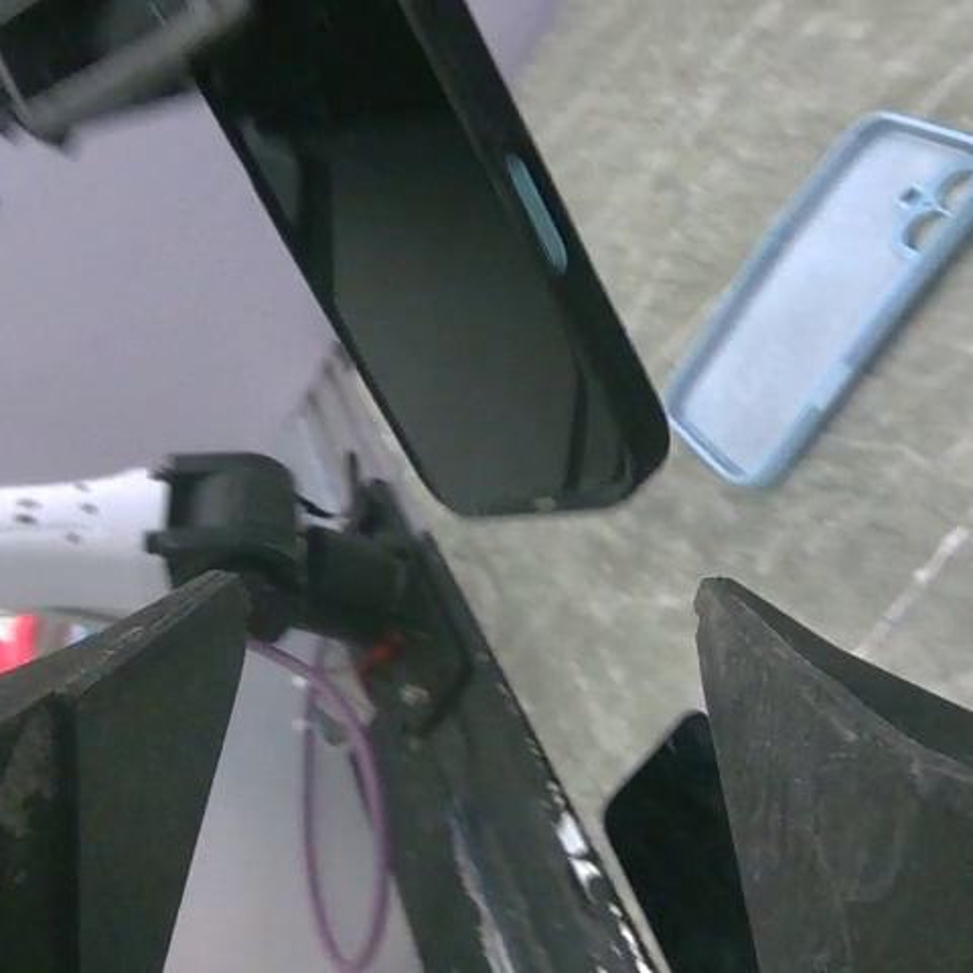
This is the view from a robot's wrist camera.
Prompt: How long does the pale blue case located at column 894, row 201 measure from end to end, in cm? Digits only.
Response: 15.4

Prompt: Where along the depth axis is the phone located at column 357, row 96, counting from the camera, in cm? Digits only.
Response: 15.3

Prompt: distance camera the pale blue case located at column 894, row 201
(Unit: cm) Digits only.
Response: 33.9

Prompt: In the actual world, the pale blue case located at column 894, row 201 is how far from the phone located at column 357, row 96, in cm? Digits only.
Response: 26.1

